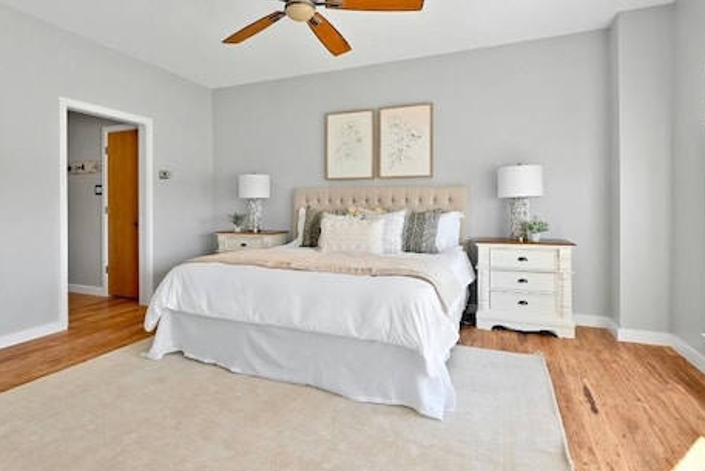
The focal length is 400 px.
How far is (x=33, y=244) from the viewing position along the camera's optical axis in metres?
3.18

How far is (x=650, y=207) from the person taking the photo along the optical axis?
11.3ft

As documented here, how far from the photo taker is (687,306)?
3182mm

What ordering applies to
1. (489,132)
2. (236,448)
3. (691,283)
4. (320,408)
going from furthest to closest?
1. (489,132)
2. (691,283)
3. (320,408)
4. (236,448)

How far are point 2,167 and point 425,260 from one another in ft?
11.1

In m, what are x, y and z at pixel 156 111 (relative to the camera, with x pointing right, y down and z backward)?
(-2.24, -1.41, -4.29)

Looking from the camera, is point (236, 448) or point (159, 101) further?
point (159, 101)

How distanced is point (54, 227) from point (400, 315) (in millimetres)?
3154

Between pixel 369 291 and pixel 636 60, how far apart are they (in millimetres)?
2978

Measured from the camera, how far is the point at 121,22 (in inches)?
124

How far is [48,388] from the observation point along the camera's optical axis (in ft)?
7.66

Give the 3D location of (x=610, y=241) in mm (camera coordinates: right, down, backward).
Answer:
(2283, 35, -3832)

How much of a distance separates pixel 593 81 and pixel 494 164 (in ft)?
3.59

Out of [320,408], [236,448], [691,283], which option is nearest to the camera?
[236,448]

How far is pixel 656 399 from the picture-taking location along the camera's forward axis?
8.19 ft

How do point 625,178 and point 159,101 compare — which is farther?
point 159,101

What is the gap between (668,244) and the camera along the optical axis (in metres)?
3.40

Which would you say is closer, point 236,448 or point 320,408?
point 236,448

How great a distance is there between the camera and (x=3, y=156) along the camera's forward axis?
114 inches

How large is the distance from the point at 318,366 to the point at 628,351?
2424 mm

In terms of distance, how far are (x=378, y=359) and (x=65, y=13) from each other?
358 centimetres

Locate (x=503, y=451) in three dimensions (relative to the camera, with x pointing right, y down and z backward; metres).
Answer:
(0.65, 0.94, -1.91)

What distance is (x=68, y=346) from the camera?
3.09 m
